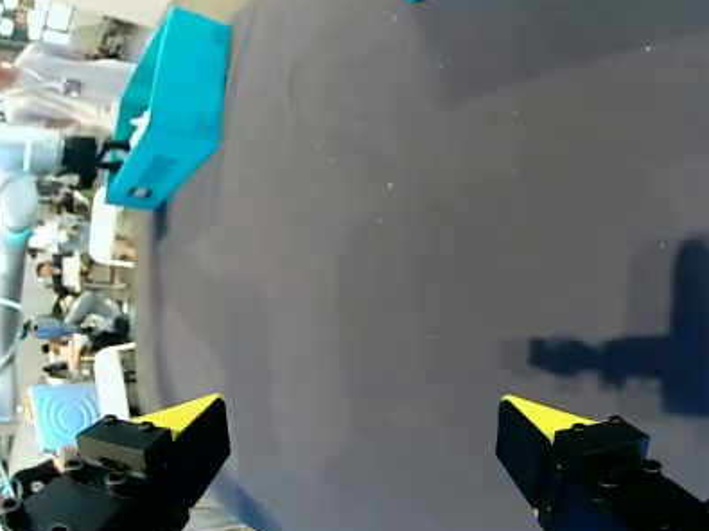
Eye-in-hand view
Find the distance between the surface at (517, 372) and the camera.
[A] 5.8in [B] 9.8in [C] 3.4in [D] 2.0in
B

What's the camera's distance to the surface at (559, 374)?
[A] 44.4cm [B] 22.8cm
B

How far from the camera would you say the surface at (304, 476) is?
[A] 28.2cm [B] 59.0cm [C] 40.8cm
C

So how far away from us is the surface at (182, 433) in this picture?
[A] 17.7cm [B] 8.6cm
B

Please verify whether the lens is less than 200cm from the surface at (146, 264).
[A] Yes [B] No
A

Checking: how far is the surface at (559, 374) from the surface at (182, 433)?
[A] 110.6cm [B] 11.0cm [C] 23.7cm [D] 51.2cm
C

